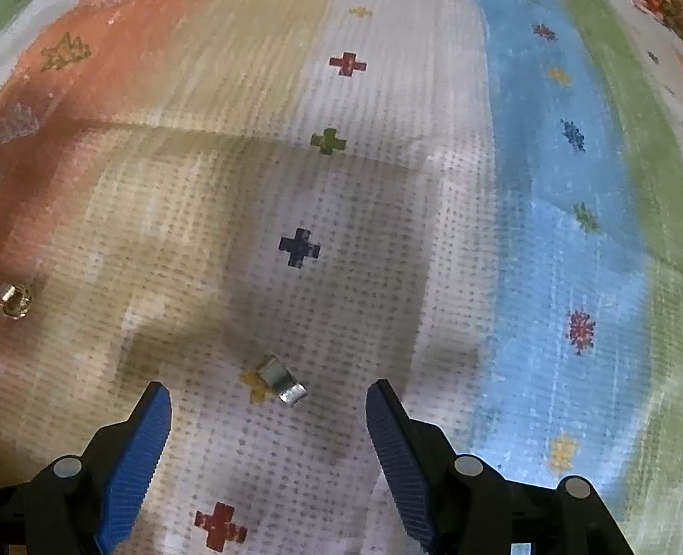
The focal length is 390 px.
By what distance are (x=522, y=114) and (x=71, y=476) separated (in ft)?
0.840

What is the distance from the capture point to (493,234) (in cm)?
17.0

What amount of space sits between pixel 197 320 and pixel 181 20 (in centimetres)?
20.1

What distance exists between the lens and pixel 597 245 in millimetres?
179

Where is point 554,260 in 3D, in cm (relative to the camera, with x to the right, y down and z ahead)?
(10.4, -0.9, 17.1)

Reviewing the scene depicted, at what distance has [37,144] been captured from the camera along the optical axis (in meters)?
0.161

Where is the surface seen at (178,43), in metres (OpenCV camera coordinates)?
(-0.093, -0.146, 0.194)

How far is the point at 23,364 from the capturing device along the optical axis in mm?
126

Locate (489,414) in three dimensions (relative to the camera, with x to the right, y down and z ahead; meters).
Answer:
(0.062, 0.054, 0.145)

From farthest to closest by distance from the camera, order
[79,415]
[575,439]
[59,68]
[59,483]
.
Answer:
[59,68] → [575,439] → [79,415] → [59,483]

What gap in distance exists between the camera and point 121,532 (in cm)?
6.1

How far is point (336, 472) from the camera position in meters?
0.132

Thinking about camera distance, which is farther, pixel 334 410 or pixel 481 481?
pixel 334 410

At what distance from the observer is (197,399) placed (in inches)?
5.29

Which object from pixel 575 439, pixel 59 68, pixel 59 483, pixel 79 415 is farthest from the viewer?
pixel 59 68

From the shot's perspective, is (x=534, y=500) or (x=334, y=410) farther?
(x=334, y=410)

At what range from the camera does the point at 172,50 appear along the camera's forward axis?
191mm

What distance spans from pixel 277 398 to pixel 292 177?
9.4 centimetres

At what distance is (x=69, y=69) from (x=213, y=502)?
0.260 meters

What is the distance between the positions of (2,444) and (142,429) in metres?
0.105

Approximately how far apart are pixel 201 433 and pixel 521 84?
0.851ft

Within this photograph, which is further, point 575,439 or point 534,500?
point 575,439

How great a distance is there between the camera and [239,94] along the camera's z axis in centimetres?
18.3
